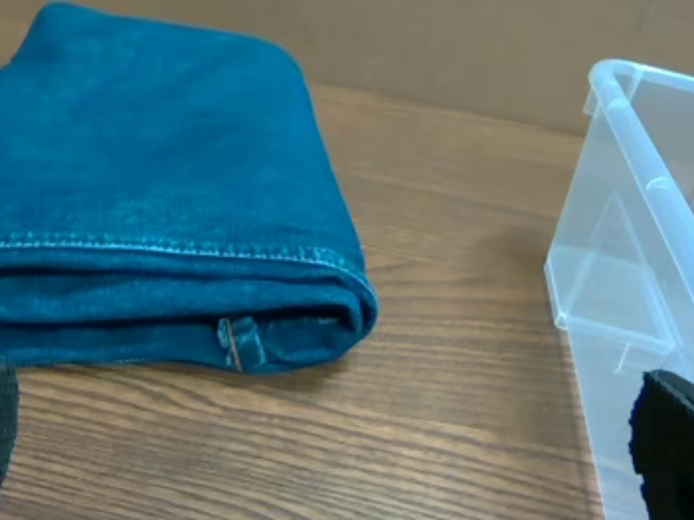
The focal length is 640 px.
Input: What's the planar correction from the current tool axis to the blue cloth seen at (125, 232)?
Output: 8.6 centimetres to the left / 7.6 centimetres down.
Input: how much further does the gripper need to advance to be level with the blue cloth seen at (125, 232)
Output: 16.9 centimetres.
